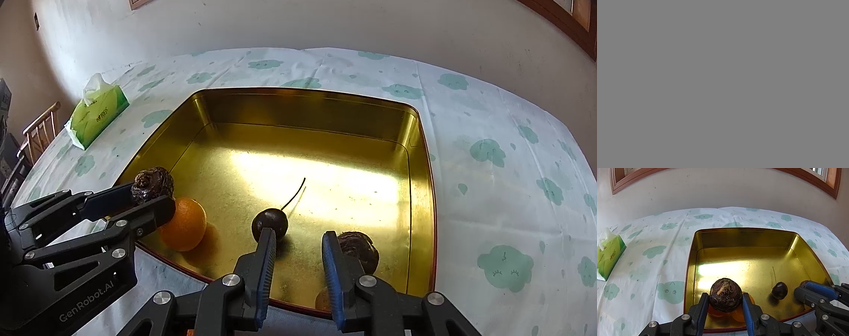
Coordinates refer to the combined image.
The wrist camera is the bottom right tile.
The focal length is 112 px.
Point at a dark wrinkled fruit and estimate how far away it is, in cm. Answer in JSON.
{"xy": [725, 296], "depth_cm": 10.7}
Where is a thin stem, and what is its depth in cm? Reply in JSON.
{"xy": [774, 274], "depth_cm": 19.9}
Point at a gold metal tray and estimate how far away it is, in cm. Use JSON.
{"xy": [742, 238], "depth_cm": 22.9}
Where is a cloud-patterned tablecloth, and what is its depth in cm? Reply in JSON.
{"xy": [638, 271], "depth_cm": 19.3}
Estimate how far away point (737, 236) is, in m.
0.224
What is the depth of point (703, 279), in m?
0.188
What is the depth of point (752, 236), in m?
0.226
